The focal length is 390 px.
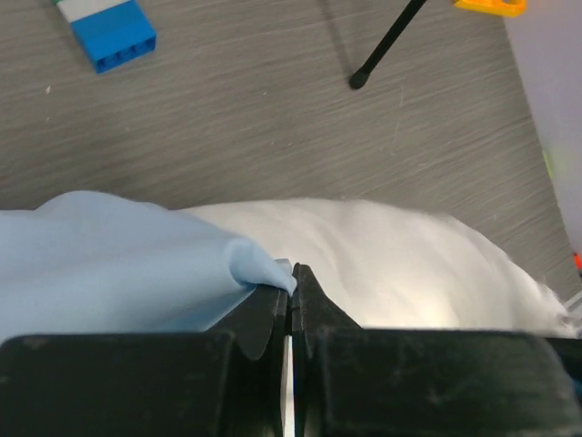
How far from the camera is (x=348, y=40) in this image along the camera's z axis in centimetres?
49.7

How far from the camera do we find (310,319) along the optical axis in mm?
86

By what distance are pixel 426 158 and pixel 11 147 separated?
473 mm

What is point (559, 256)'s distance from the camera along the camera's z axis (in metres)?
0.627

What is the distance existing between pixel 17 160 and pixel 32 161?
0.45 inches

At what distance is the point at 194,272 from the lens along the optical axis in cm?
14.1

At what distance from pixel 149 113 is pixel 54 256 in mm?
274

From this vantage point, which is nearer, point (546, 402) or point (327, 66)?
point (546, 402)

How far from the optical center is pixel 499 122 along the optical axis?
1.937 ft

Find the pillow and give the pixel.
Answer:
[401,264]

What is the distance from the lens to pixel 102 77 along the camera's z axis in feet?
1.274

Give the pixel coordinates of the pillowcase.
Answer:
(92, 264)

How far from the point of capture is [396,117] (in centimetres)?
51.9

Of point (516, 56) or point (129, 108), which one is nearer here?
point (129, 108)

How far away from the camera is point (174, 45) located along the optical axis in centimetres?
41.6

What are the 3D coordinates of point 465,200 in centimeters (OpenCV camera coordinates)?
(24.9, -2.5, 55.6)

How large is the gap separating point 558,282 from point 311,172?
1.527ft

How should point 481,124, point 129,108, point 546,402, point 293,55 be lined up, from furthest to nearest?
point 481,124
point 293,55
point 129,108
point 546,402

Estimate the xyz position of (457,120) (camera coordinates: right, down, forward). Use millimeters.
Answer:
(240, -140, 559)
